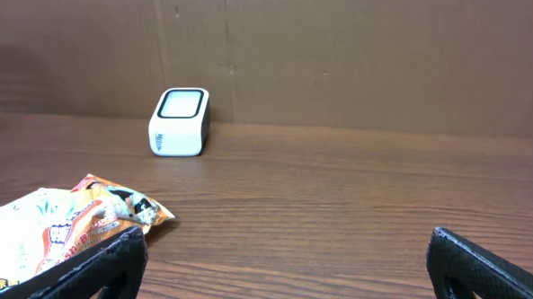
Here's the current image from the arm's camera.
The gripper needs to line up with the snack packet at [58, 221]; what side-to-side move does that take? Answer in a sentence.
Taken left-right from the claw, the snack packet at [58, 221] is located 9.2 in to the left.
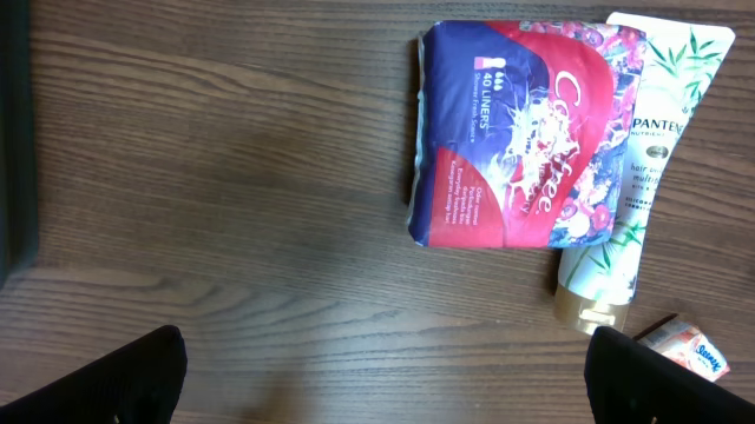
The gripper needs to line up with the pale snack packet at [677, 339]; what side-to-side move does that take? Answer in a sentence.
Taken left-right from the claw, the pale snack packet at [677, 339] is located 9.4 in to the right.
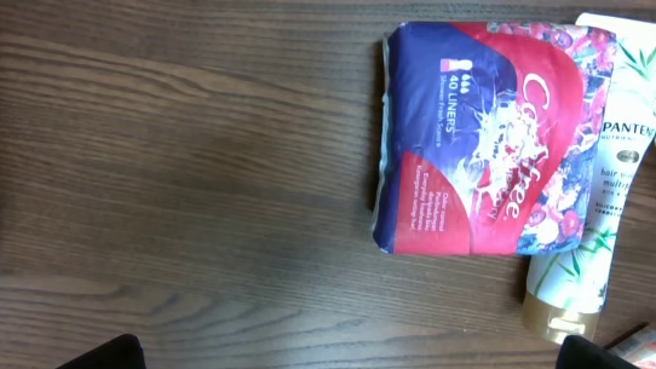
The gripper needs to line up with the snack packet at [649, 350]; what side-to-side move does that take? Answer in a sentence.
Taken left-right from the claw, the snack packet at [649, 350] is located 9.4 in to the right.
